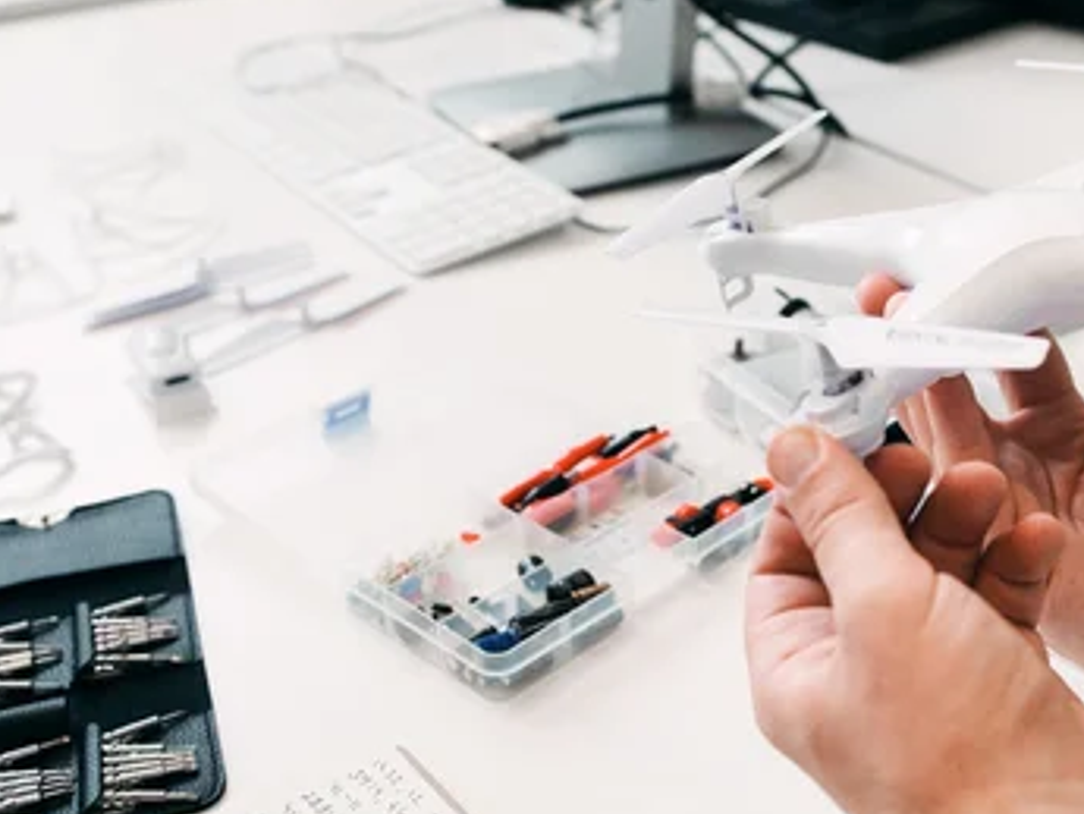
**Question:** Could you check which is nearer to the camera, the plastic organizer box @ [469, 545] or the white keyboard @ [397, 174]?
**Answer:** plastic organizer box

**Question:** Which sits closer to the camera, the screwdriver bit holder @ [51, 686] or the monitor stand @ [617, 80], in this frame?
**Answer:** screwdriver bit holder

